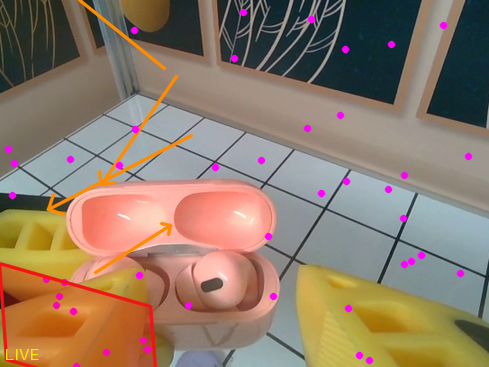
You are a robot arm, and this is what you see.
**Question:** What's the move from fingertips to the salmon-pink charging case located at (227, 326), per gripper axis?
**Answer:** Right: 0.2 centimetres, down: 1.0 centimetres, back: 0.5 centimetres

